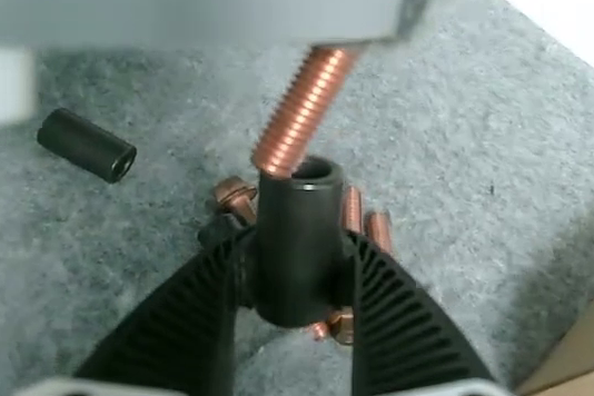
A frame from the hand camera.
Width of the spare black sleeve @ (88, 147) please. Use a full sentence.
Width-wise, the spare black sleeve @ (88, 147) comes in at 18 mm.

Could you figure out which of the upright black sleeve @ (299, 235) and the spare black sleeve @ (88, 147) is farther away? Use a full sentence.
Between the upright black sleeve @ (299, 235) and the spare black sleeve @ (88, 147), the greater distance from the camera belongs to the spare black sleeve.

